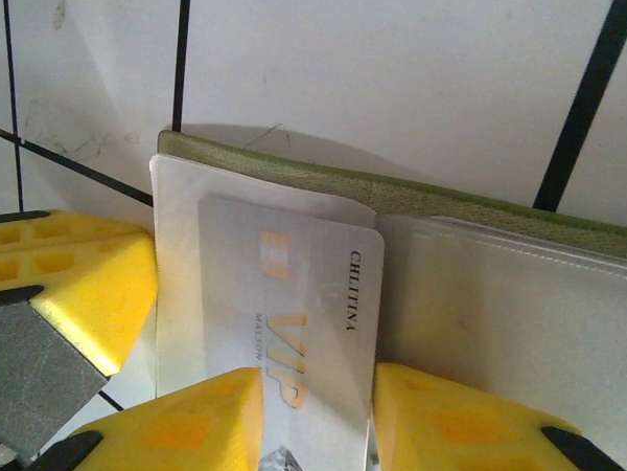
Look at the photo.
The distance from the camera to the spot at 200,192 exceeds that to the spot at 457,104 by 3 cm.
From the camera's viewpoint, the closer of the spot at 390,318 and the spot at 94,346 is the spot at 390,318.
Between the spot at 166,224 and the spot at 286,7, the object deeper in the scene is the spot at 166,224.
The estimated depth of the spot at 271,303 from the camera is 10 cm.
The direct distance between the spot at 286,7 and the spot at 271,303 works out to 7 cm.
